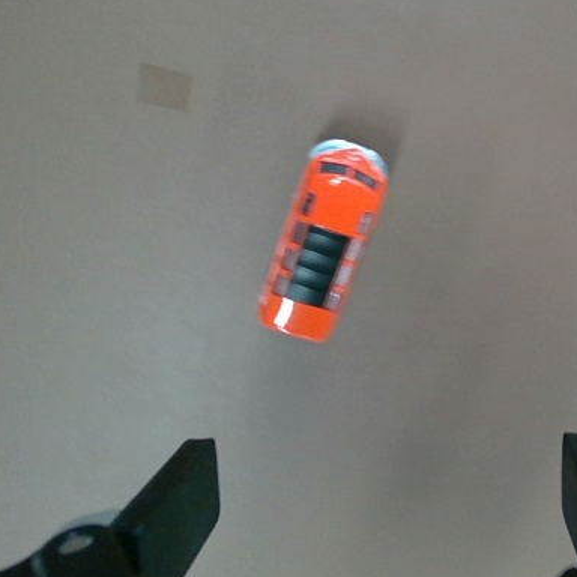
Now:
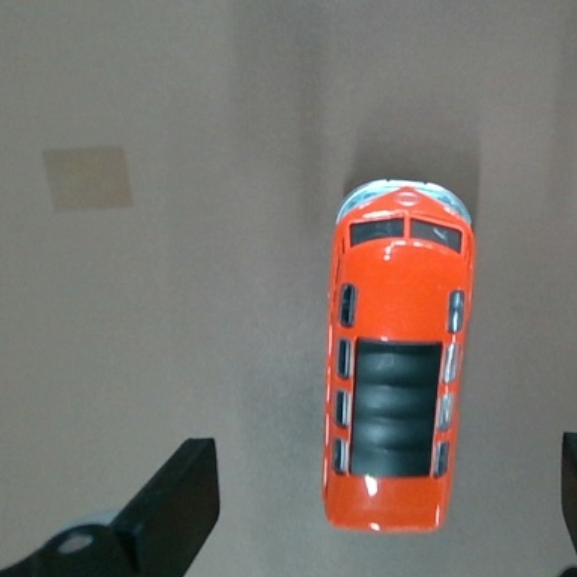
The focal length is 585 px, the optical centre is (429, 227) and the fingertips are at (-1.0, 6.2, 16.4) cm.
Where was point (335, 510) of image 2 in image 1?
[266, 314]
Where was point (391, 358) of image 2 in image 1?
[323, 238]
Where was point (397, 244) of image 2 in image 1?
[342, 179]
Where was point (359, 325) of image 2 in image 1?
[311, 216]
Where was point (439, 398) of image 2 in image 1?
[340, 267]
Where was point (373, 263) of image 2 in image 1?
[327, 185]
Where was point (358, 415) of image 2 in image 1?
[296, 264]
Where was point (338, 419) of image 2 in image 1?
[283, 264]
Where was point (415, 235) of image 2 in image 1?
[353, 177]
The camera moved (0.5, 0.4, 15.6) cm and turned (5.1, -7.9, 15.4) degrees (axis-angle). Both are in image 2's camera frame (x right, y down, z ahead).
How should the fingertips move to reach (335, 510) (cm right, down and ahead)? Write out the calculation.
Same point in image 1: (266, 314)
Lens distortion: small
With the camera's turn undone = (266, 314) rotated by (-5.1, 7.9, -15.4) degrees = (382, 394)
Disparity in y = 394 − 510 = -116 px
Pixels from centre = 394 − 227 = 167 px
Depth = (focal length × move down − pixels from centre × move ahead) / disparity = (585 × 0.4 − 167 × 15.6) / (-116) = (234 − 2605.2) / (-116) = -2371.2 / (-116) = 20.4 cm
Right of the camera = (x − centre x) × depth / focal length = (335 − 429) × 20.4 / 585 = -3.3 cm
Down from the camera = (y − centre y) × depth / focal length = (510 − 227) × 20.4 / 585 = 9.9 cm
From the fingertips = (right, down, depth) − fingertips = (-3.3, 9.9, 20.4) − (-1.0, 6.2, 16.4) = (-2.3, 3.7, 4.0) cm
If I closed now, would that point be between the fingertips? no
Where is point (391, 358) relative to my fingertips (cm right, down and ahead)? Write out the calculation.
Same point in image 1: (323, 238)
Lens distortion: small
With the camera's turn undone = (323, 238) rotated by (-5.1, 7.9, -15.4) degrees = (417, 306)
Disparity in y = 306 − 358 = -52 px
Pixels from centre = 306 − 227 = 79 px
Depth = (focal length × move down − pixels from centre × move ahead) / disparity = (585 × 0.4 − 79 × 15.6) / (-52) = (234 − 1232.4) / (-52) = -998.4 / (-52) = 19.2 cm
Right of the camera = (x − centre x) × depth / focal length = (391 − 429) × 19.2 / 585 = -1.2 cm
Down from the camera = (y − centre y) × depth / focal length = (358 − 227) × 19.2 / 585 = 4.3 cm
From the fingertips = (right, down, depth) − fingertips = (-1.2, 4.3, 19.2) − (-1.0, 6.2, 16.4) = (-0.2, -1.9, 2.8) cm
If I closed now, would that point be between the fingertips? no
